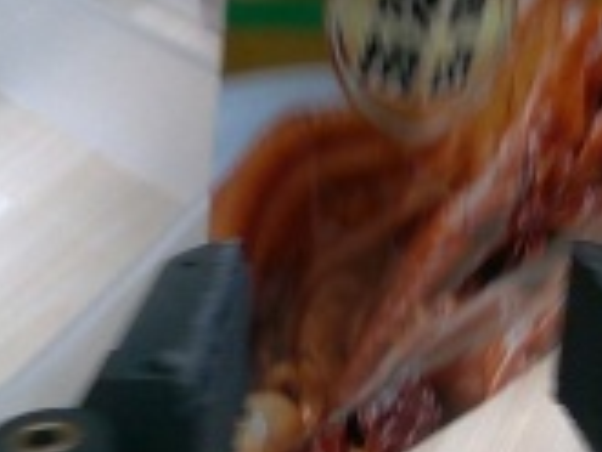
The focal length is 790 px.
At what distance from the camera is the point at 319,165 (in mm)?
124

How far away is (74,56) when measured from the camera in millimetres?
237

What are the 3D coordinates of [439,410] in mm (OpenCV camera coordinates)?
(34, 45, 190)

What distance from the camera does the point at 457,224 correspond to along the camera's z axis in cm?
14.2

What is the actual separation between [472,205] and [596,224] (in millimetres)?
51

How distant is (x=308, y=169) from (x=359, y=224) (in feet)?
0.053

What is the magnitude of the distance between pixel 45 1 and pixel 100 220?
65 mm

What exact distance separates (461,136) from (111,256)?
13.8 centimetres

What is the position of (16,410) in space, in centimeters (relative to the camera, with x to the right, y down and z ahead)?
(-5.7, 3.7, 16.0)

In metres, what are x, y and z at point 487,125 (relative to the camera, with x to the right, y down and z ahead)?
(0.032, -0.017, 0.134)

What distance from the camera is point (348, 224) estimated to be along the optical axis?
0.433 feet

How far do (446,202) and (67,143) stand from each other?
166 millimetres

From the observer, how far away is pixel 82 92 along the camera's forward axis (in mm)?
248

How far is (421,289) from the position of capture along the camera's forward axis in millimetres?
148

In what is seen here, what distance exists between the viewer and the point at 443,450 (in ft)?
0.678

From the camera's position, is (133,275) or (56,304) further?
(56,304)

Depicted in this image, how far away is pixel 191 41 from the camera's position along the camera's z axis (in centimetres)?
30.7

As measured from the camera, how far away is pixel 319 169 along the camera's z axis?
4.86 inches
